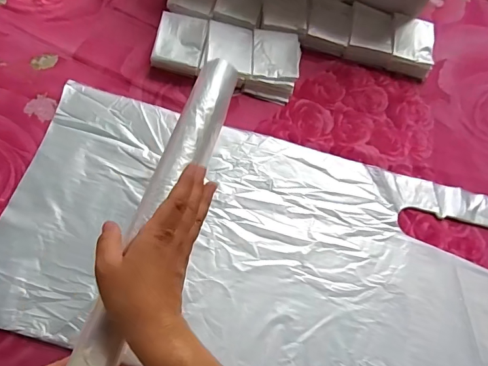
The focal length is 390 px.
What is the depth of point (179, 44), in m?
0.534
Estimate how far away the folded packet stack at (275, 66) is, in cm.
55.1
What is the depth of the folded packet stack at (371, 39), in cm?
59.0
